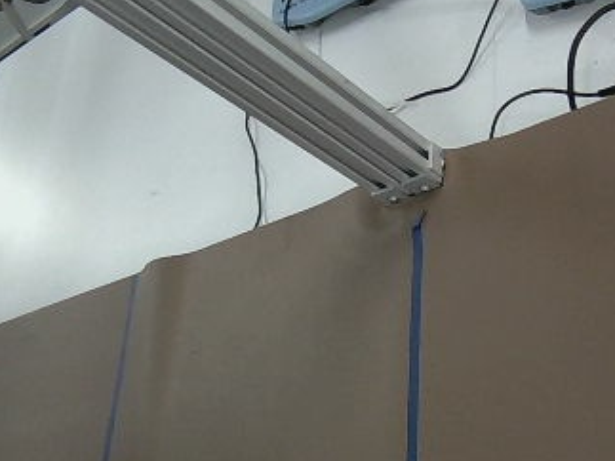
<question>How much farther from the camera is pixel <358, 44> than pixel <370, 200>? (Unit: inches) Answer in JSON.</question>
<answer>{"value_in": 11.0}</answer>
<question>What's the range from the camera to pixel <431, 40>? (Unit: inches) Answer in JSON.</question>
<answer>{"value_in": 38.1}</answer>
<question>Between pixel <229, 320> and pixel <370, 200>, how far is it? (Unit: inches) Answer in JSON.</question>
<answer>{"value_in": 7.5}</answer>
<question>Estimate, in the real 3D scene, the distance from pixel <200, 58> to pixel <431, 40>. (Unit: inches) Answer in JSON.</question>
<answer>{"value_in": 16.8}</answer>
<question>Based on this photo, what's the distance between pixel <358, 44> and pixel <265, 315>? (Unit: inches) Answer in JSON.</question>
<answer>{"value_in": 15.4}</answer>
<question>For this photo, is pixel <195, 355> or pixel <200, 58> closer to the camera? Answer in JSON.</question>
<answer>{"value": "pixel <200, 58>"}</answer>
<question>Let me know the depth of pixel <229, 320>. (Unit: inches) Answer in JSON.</question>
<answer>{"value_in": 33.7}</answer>
